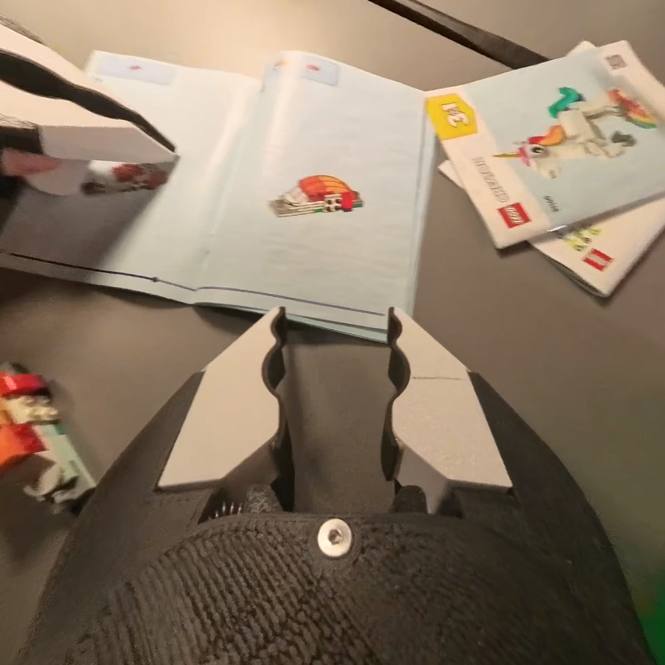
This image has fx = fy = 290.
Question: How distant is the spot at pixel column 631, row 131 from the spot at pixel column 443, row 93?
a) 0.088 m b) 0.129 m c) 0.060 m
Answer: b

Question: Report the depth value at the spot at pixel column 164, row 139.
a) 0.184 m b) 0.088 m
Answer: a

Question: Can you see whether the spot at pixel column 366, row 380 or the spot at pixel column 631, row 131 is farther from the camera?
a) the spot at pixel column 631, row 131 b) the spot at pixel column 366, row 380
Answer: a

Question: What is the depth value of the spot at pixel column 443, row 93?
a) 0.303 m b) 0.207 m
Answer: b

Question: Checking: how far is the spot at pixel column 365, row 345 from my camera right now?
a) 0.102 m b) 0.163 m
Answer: b

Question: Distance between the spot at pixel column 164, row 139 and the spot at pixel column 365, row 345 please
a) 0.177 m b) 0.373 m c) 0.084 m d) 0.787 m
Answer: a

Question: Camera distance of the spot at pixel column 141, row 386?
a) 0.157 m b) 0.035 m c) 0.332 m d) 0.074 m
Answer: a

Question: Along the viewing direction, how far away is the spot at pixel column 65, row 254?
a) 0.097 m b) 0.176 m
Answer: b

